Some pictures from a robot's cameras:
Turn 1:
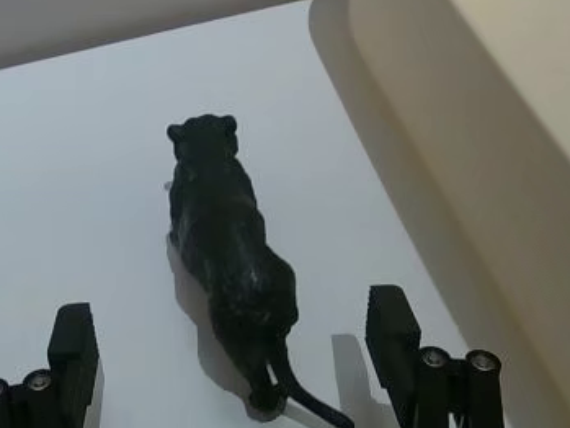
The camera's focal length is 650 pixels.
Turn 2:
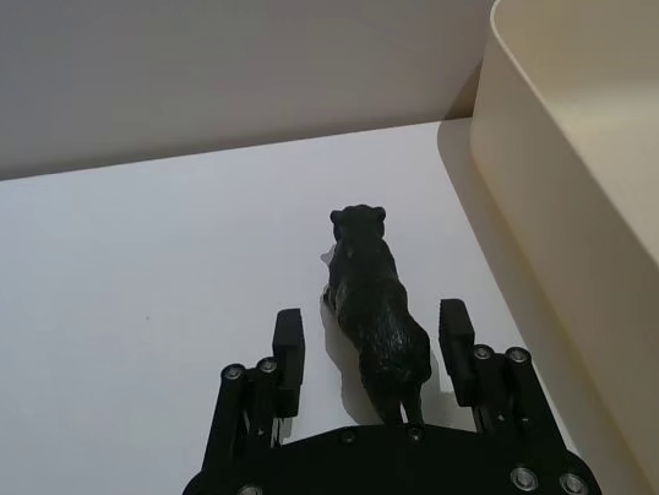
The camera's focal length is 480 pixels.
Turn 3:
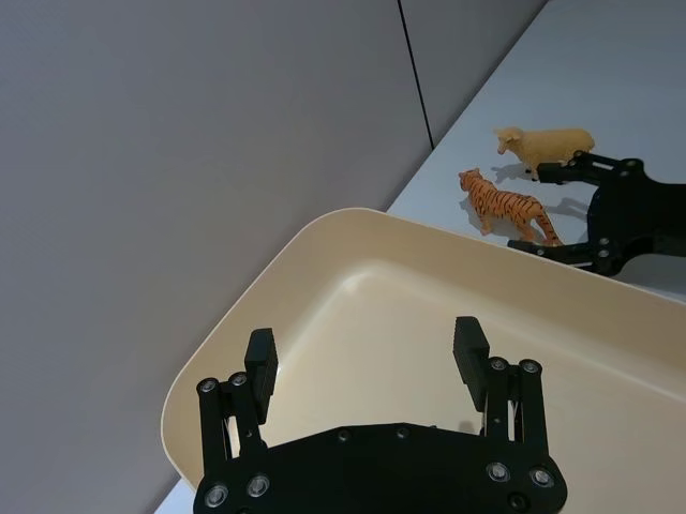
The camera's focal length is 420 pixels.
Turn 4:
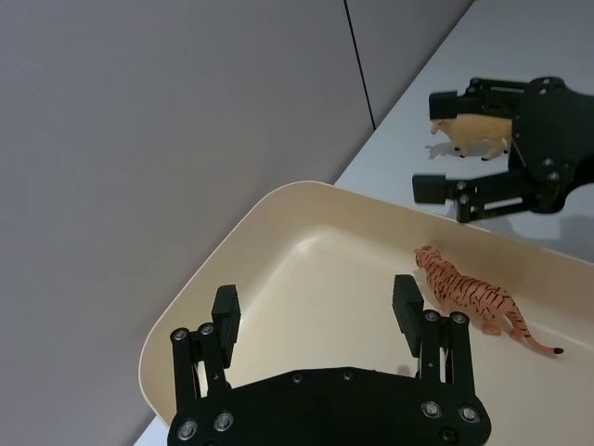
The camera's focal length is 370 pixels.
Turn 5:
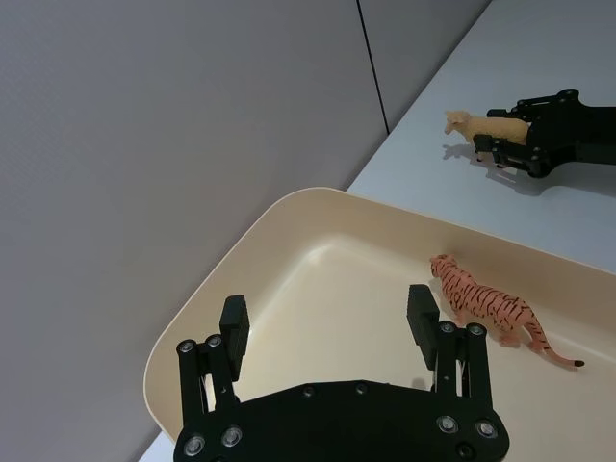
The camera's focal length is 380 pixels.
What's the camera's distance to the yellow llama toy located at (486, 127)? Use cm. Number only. 39.6
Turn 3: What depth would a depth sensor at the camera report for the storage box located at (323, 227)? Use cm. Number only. 37.3
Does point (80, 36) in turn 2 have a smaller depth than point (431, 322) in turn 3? Yes.
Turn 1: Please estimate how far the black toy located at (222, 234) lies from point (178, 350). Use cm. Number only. 4.7
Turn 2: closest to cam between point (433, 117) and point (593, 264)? point (593, 264)
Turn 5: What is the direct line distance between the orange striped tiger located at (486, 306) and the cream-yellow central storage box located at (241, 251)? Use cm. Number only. 20.8
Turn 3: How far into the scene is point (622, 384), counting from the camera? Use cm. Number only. 29.0
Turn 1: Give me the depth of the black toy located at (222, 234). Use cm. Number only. 17.3
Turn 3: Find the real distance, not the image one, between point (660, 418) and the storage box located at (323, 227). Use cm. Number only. 27.9
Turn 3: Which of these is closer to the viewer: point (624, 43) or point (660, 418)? point (660, 418)
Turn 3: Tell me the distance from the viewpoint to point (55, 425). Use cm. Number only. 25.8
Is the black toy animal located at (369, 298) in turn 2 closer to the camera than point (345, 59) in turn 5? Yes.
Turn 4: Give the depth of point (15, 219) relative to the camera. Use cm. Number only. 21.1
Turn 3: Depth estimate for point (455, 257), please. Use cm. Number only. 34.1
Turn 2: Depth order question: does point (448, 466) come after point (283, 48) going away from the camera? No.
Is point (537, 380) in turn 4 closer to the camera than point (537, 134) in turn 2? No.
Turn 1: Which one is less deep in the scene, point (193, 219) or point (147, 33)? point (193, 219)
